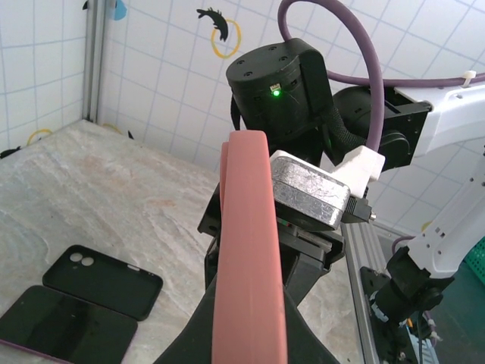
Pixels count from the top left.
<question>which one is more distant the black case or the phone</question>
<answer>the black case</answer>
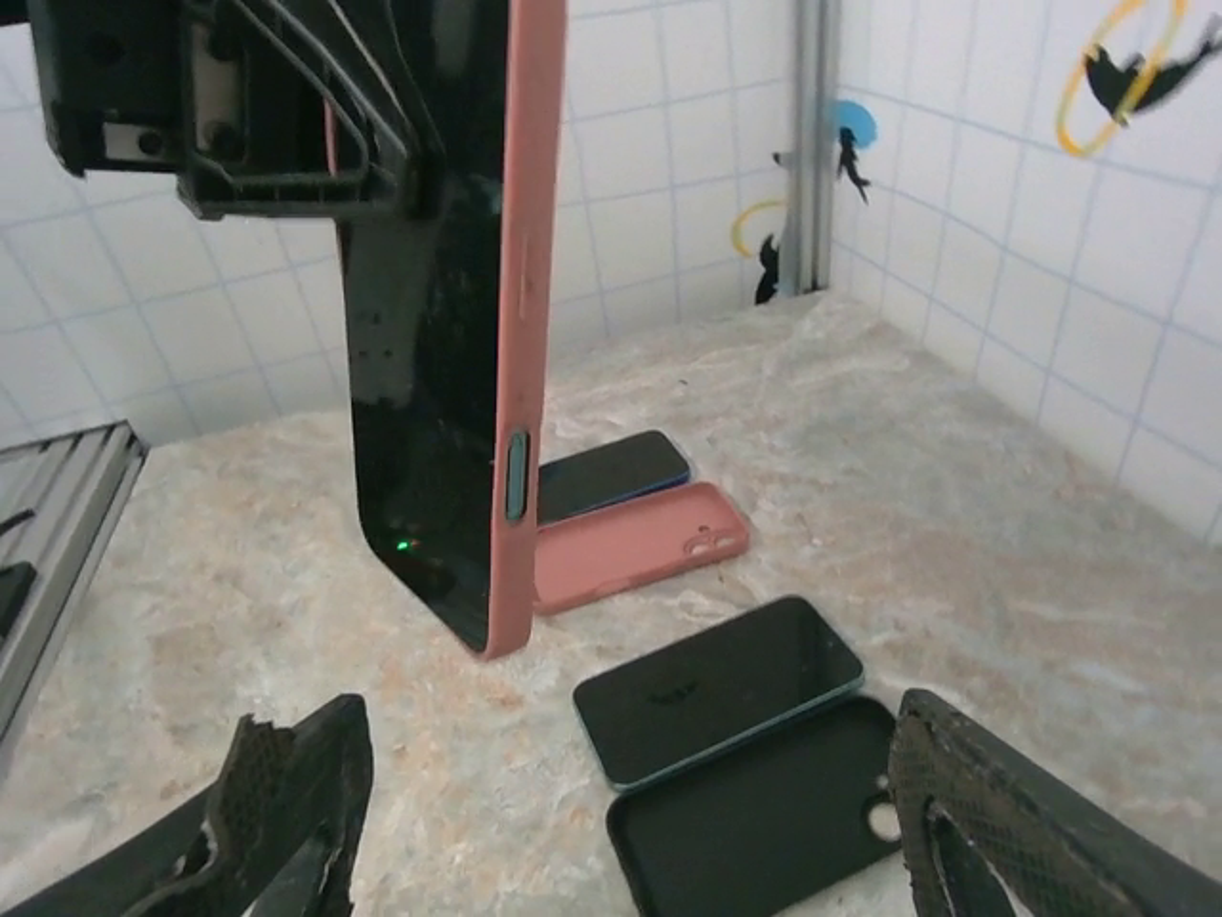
<question>which one is more distant the empty black case at <764, 826> or the dark phone at <611, 476></question>
<answer>the dark phone</answer>
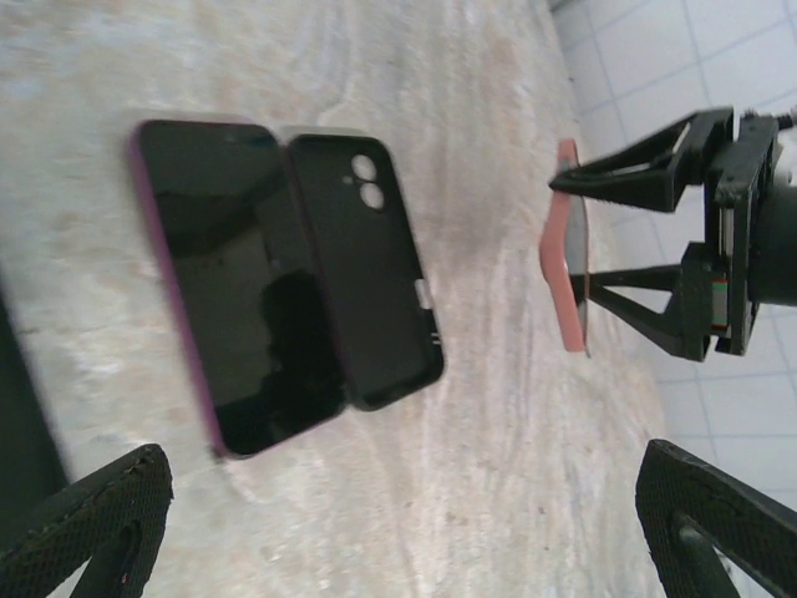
<question>which one is more distant the dark phone at <235, 287> or the pink-cased phone at <570, 249></question>
<answer>the pink-cased phone</answer>
